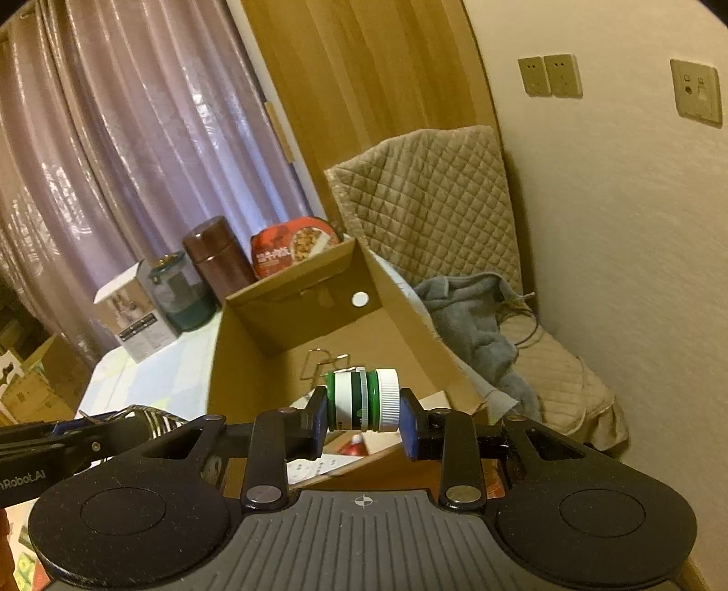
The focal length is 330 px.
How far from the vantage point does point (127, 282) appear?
2.012 feet

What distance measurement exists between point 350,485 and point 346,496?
0.568ft

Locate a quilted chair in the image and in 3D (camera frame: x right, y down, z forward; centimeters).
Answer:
(437, 205), at (17.7, -25.6, 75.5)

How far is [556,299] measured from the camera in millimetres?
864

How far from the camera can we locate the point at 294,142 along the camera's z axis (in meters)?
0.736

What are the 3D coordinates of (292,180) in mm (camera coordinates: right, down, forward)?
(-317, -618, 1461)

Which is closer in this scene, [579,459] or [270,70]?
[579,459]

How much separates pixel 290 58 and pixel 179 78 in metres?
0.972

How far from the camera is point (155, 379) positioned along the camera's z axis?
0.620 m

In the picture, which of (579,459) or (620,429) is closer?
(579,459)

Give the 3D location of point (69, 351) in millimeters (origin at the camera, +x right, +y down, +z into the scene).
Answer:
(-1299, 164, 1102)

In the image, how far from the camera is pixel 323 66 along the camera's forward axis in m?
0.593

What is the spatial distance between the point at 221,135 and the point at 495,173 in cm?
116.6

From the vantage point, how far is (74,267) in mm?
1342

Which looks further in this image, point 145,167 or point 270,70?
point 145,167

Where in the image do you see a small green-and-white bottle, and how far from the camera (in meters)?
[363, 400], 0.132 meters

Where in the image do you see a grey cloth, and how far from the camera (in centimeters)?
(473, 318), 82.5 centimeters

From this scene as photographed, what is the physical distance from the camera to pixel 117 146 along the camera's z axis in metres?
1.134

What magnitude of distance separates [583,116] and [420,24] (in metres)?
0.429

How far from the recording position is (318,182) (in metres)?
0.731
